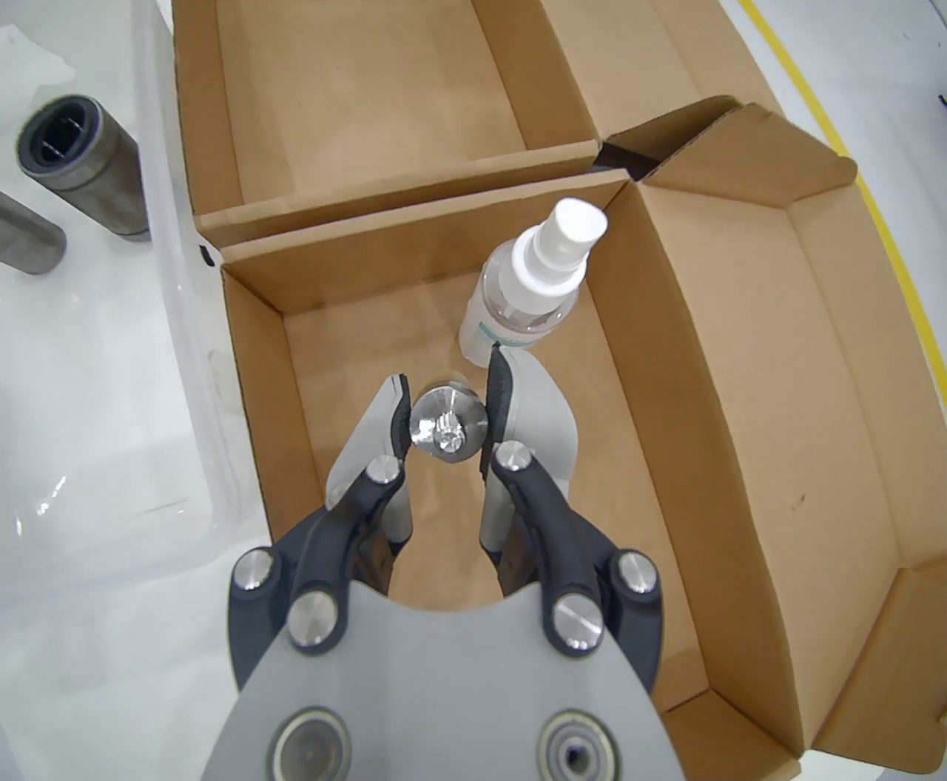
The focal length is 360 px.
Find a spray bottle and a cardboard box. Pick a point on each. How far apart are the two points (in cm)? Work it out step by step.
Spray bottle: at (529, 296), depth ≈ 12.2 cm
Cardboard box: at (740, 415), depth ≈ 17.6 cm
Gap across the image ≈ 13.2 cm
Depth gap = 17.6 - 12.2 = 5.4 cm
Straight-line distance = √(gap across the image² + depth gap²) = √(13.2² + 5.4²) = 14.3 cm
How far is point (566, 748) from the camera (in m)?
0.043
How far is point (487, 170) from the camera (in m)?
0.178
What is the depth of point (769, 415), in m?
0.188
